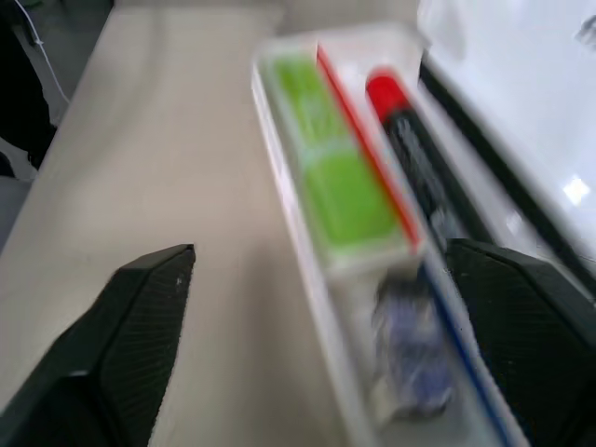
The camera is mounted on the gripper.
> Between the point at (460, 184) and the point at (345, 120), which is at greater depth?
point at (345, 120)
> Between the point at (150, 34) and the point at (351, 107), which is at greater depth?
point at (150, 34)
> The point at (329, 199) is how far from the camera (millimetres)? Roughly is fine. Digits only.
144
> The point at (402, 198) is how far from the camera (millimetres)? Roughly is fine. Digits only.
144
> Tell me how far into the scene the point at (412, 144) sits, measured from the camera. Use millimetres. Roughly is fine. Digits only.
152
> What's the length of the vector from the point at (150, 34) to the point at (351, 107) (millimetres)? Roughly is fine. Digits only.
172
